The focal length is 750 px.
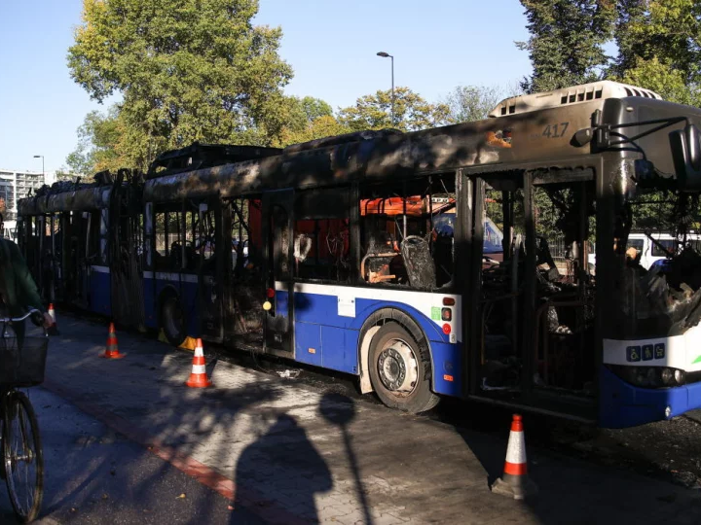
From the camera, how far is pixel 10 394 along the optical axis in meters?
5.14

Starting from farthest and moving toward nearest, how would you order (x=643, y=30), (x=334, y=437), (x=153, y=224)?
(x=643, y=30), (x=153, y=224), (x=334, y=437)

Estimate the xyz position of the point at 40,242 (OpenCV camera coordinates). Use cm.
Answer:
(-789, -51, 1916)

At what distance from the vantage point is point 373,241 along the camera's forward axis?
8506mm

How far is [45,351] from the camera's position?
4.97 meters

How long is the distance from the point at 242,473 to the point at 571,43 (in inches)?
1309

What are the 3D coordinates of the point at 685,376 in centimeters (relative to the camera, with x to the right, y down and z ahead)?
(269, 92, 599)

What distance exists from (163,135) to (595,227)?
113 feet

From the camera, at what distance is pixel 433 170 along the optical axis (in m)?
7.50

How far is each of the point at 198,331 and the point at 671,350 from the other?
25.0 feet

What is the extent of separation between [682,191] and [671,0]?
32052 millimetres

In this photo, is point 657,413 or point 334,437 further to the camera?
point 334,437

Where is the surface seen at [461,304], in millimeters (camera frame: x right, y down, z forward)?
(1069, 406, 7185)

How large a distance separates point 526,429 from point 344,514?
304 cm

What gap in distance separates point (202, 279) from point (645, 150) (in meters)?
7.47

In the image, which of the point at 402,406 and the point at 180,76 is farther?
the point at 180,76

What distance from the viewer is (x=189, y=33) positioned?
37085mm

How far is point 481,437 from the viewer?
6828 millimetres

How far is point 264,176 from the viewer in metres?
10.0

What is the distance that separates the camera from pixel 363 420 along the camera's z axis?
753 centimetres

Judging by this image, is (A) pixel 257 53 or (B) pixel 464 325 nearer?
(B) pixel 464 325

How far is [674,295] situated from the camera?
6.14 meters

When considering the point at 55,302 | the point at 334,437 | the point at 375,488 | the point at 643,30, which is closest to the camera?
the point at 375,488
